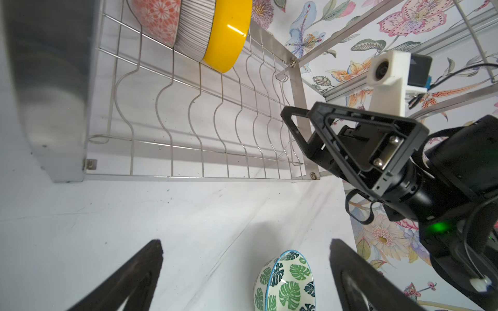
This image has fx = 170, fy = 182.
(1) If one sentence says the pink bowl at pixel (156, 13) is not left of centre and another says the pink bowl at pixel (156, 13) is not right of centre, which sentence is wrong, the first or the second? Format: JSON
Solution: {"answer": "the first"}
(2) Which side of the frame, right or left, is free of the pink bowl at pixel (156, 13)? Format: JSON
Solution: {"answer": "right"}
